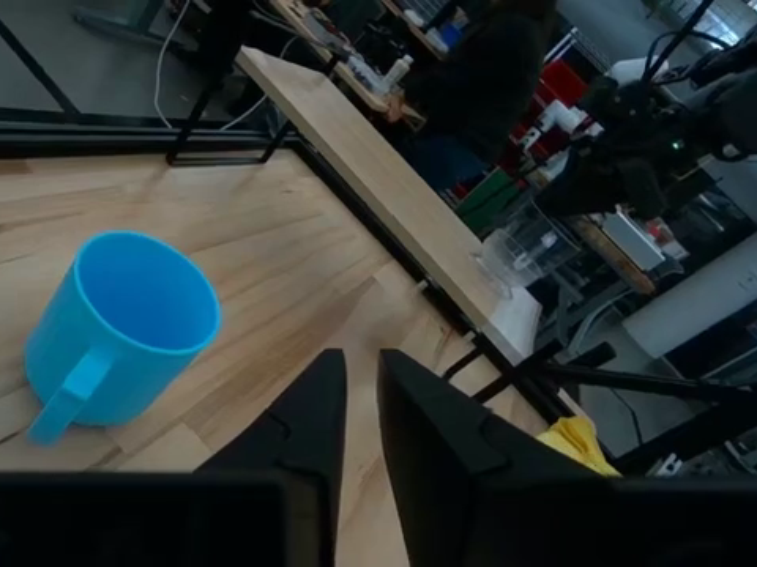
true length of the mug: 11.5 centimeters
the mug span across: 7.6 centimeters
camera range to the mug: 24.3 centimeters
